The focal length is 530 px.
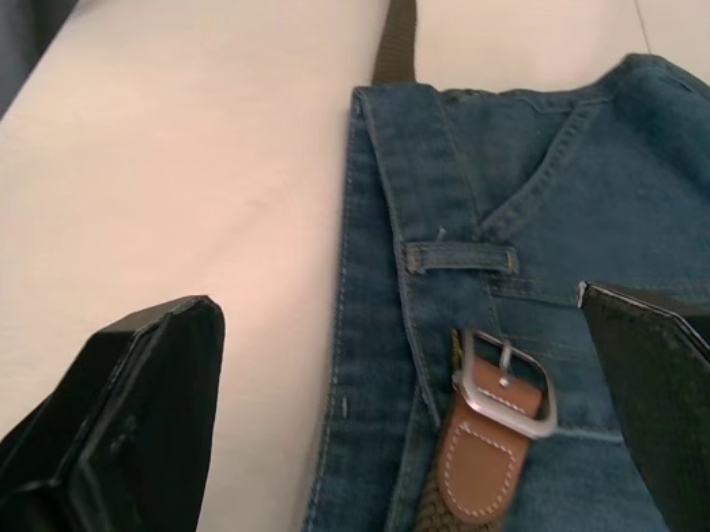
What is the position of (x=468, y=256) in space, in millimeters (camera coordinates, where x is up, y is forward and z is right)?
(4, 248, 52)

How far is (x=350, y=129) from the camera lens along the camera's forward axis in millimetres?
299

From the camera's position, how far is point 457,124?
29.4 cm

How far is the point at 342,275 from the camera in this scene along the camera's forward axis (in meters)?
0.250

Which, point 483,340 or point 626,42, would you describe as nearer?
point 483,340

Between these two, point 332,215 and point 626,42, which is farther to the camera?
point 626,42

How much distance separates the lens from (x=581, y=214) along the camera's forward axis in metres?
0.289

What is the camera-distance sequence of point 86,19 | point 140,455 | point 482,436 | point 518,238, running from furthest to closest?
point 86,19, point 518,238, point 482,436, point 140,455

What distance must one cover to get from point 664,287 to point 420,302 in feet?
0.430

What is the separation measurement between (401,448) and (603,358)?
0.125 meters

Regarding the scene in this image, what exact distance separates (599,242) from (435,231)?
95 mm

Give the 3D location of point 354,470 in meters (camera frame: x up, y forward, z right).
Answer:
(-0.076, 0.201, 0.000)

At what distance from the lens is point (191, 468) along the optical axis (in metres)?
0.080

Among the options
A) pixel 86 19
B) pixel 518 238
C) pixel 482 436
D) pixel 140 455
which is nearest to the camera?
pixel 140 455

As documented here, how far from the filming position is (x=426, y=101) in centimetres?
29.8

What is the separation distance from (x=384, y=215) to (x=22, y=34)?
24.1 centimetres

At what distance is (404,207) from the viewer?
0.256m

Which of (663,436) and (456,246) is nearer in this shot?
(663,436)

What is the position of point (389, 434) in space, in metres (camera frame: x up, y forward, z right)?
(-0.066, 0.209, 0.013)

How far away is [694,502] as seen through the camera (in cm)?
6.9

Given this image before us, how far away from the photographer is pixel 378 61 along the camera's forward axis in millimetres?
334

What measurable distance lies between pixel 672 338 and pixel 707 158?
0.280m

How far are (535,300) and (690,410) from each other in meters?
0.188
